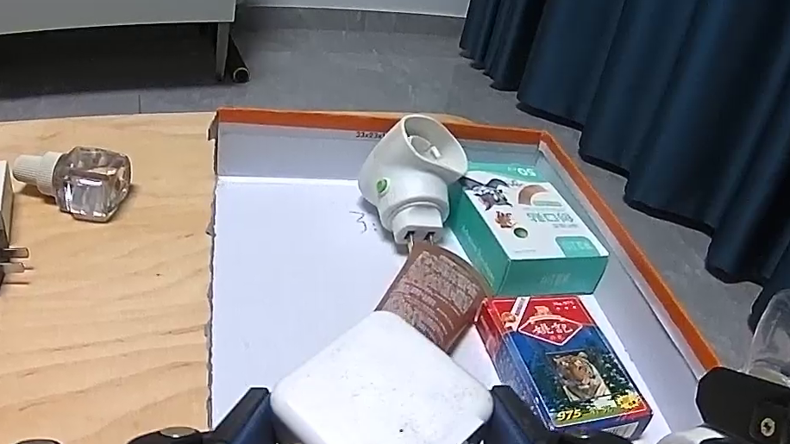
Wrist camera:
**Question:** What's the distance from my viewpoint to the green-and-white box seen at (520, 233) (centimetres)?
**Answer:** Around 36.3cm.

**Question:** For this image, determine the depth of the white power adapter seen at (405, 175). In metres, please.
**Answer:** 0.367m or so.

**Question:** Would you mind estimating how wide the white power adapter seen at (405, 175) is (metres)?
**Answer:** The white power adapter seen at (405, 175): about 0.052m.

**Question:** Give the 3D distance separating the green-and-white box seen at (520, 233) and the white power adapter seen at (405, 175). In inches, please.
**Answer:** About 2.9in apart.

